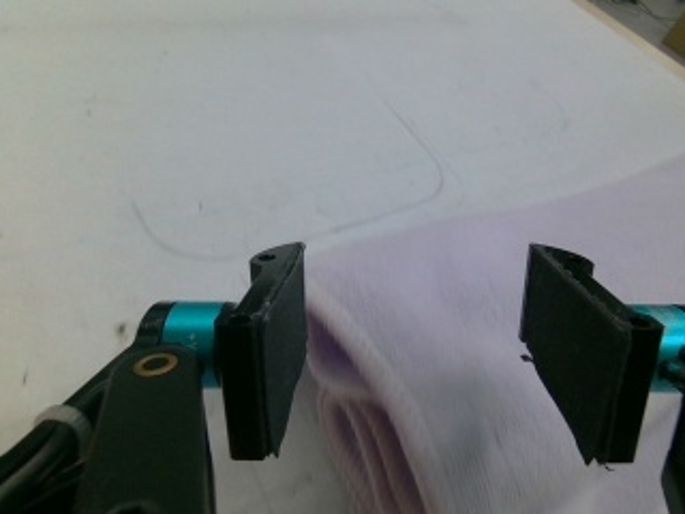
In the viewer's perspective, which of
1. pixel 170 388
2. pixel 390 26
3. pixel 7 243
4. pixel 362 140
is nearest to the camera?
pixel 170 388

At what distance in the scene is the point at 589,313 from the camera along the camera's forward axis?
0.078 m

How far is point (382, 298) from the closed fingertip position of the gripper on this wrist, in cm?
4.7

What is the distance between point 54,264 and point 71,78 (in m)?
0.108

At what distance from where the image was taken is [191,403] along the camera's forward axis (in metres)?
0.060

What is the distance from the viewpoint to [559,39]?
0.394m

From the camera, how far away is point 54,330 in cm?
14.6

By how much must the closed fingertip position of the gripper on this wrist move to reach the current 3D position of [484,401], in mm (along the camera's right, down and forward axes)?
(25, 35, 22)

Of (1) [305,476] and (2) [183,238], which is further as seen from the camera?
(2) [183,238]

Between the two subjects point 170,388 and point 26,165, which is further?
point 26,165

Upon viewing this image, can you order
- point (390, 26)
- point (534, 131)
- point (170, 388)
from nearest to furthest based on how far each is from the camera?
point (170, 388) → point (534, 131) → point (390, 26)

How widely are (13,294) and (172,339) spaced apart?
4.12 inches

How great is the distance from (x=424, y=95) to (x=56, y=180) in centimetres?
20.0

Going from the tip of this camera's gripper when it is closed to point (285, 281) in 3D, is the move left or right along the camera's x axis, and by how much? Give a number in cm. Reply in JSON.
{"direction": "left", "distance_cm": 2.7}

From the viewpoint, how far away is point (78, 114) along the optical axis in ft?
0.679

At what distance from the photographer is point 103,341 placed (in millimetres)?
147

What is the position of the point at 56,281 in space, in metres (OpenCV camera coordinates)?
(-0.092, 0.008, 0.156)

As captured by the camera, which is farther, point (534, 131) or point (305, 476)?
point (534, 131)

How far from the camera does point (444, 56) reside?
0.320m

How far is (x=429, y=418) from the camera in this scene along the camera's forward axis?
4.58 inches

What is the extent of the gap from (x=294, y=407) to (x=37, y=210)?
0.117m

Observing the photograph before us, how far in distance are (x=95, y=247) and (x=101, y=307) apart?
0.025 meters

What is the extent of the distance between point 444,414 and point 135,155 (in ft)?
0.526

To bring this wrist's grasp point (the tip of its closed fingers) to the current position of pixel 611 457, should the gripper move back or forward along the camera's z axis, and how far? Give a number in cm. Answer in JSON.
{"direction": "back", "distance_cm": 4.2}

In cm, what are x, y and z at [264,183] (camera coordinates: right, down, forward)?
(-3.4, -3.2, 20.5)

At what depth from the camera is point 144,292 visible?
6.31 inches

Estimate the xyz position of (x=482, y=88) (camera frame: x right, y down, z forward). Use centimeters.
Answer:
(9.4, -11.2, 30.3)
